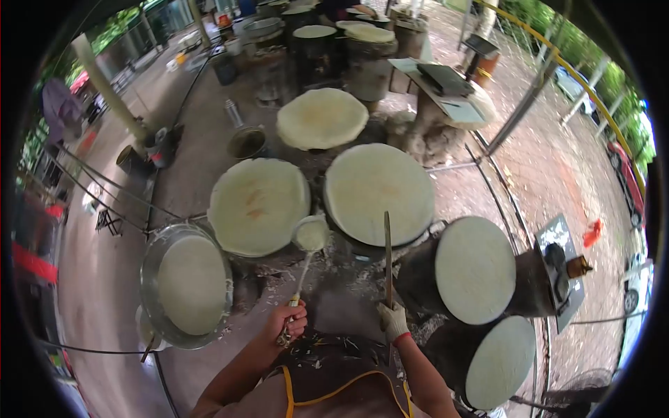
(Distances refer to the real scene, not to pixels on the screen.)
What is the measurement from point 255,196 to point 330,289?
0.91 m

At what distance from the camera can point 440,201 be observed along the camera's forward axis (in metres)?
1.66

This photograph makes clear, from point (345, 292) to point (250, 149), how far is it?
3.933ft

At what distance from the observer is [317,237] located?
0.55 m

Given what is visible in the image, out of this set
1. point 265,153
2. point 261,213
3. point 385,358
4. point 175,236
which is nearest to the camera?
point 385,358

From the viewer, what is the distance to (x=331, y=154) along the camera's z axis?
100.5 centimetres

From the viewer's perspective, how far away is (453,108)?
109.1cm

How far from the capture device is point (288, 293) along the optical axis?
1.34 meters

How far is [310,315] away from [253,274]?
19.07 inches

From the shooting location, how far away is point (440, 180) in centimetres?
173.4

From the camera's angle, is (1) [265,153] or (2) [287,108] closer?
(2) [287,108]

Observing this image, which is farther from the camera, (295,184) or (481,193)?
(481,193)

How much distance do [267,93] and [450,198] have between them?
80.78 inches

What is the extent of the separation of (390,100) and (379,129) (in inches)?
20.80

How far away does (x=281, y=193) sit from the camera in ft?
2.34

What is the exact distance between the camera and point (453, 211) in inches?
64.19

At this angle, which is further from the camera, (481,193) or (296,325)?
(481,193)

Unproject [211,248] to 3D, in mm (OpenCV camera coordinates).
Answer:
(-482, 141, 719)

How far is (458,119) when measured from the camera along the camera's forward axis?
104.5 centimetres

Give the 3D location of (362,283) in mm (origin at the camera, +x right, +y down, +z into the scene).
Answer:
(174, 473, 1372)

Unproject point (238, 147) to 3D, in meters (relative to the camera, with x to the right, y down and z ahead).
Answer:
(-0.694, -0.464, 1.360)

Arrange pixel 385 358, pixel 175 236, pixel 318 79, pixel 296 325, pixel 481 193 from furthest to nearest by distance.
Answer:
pixel 318 79, pixel 481 193, pixel 175 236, pixel 385 358, pixel 296 325

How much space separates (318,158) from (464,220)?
0.73m
